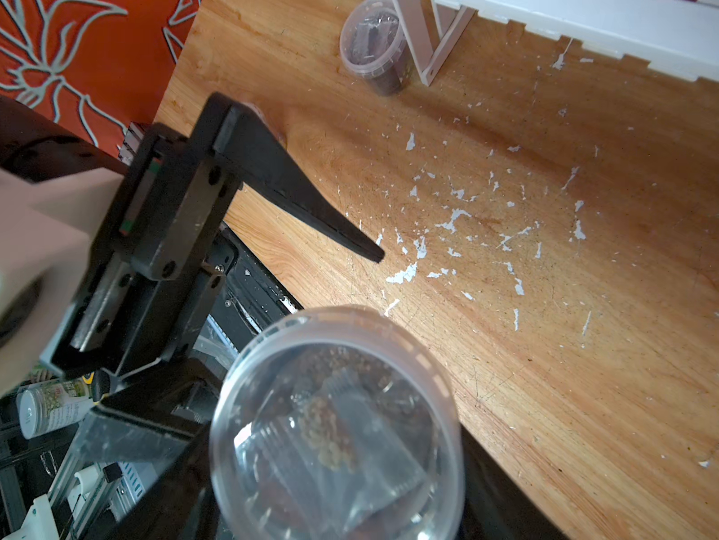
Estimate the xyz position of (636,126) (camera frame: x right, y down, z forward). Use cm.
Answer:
(22.6, -11.0, 26.8)

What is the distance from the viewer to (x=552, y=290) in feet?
0.944

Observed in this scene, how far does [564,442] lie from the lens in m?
0.281

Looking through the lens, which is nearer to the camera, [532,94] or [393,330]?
[393,330]

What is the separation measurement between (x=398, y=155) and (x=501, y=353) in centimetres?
22.1

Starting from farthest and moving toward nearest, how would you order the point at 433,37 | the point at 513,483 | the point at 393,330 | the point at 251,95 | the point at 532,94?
1. the point at 251,95
2. the point at 433,37
3. the point at 532,94
4. the point at 393,330
5. the point at 513,483

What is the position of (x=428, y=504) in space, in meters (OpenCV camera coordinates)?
(0.016, 0.054, 0.078)

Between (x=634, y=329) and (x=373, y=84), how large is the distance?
1.049 ft

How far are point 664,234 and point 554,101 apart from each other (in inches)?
5.33

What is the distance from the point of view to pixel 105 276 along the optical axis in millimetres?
114

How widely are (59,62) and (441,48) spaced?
61.7 cm

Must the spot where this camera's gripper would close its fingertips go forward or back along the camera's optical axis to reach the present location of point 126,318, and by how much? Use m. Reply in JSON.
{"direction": "forward", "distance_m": 0.029}

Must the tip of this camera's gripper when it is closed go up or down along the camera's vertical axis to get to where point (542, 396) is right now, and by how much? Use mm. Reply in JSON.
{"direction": "down", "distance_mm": 56}

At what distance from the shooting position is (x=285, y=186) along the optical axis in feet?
0.425

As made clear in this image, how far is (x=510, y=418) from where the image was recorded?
29.7 centimetres

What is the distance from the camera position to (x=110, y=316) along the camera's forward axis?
0.120 m

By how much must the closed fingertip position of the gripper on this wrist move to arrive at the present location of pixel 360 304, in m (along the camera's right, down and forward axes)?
(0.008, -0.011, 0.265)

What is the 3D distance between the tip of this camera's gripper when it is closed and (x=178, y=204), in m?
0.098

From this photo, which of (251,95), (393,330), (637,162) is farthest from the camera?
(251,95)

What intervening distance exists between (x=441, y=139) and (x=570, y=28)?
0.548 ft

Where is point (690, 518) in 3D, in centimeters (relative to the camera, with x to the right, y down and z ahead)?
(24.1, 17.0, 25.1)

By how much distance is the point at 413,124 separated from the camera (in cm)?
34.3

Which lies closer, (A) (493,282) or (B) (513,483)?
(B) (513,483)

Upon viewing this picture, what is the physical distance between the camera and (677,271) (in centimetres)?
25.6

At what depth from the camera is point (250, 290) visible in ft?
1.421

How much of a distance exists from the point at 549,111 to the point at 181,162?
31.8cm

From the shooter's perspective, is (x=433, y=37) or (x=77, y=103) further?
(x=77, y=103)
